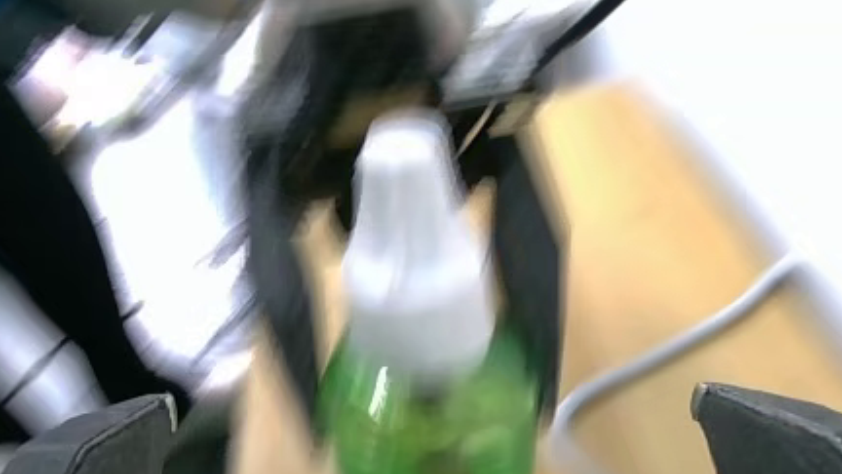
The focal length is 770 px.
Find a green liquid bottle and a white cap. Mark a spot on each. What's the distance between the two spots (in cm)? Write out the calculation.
Green liquid bottle: pixel (425, 385), depth ≈ 13.8 cm
White cap: pixel (418, 281), depth ≈ 12.7 cm
Difference across the image ≈ 1.8 cm
Depth difference = 13.8 - 12.7 = 1.1 cm
Total distance = √(difference across the image² + depth difference²) = √(1.8² + 1.1²) = 2.1 cm
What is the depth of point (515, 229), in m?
0.175
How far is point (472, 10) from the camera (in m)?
0.195
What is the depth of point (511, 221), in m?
0.177
